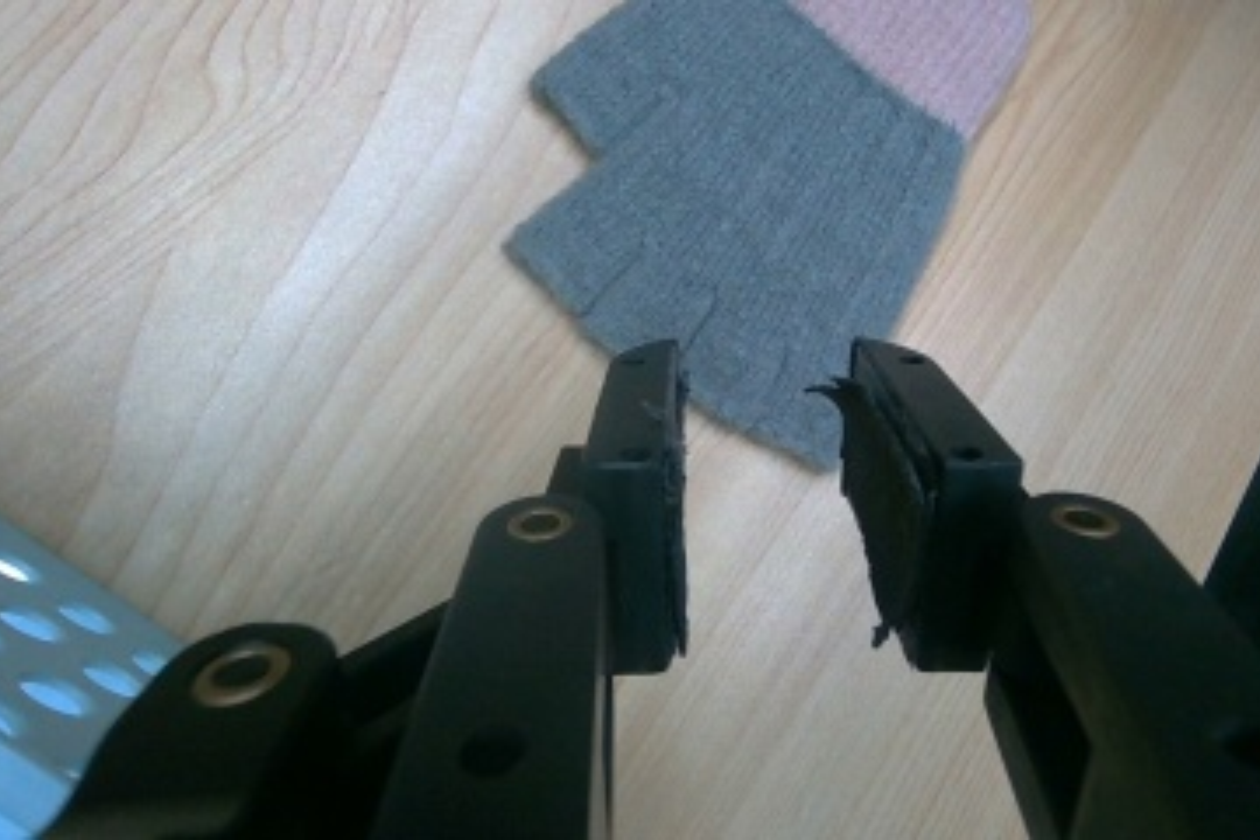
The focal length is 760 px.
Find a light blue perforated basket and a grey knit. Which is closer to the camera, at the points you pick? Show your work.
Light blue perforated basket: pixel (71, 652), depth ≈ 11.9 cm
Grey knit: pixel (736, 236), depth ≈ 18.9 cm
Depths: 11.9 < 18.9
Closer to the camera: light blue perforated basket
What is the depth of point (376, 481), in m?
0.168
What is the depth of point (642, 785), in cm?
17.0
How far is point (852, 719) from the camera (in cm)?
18.3
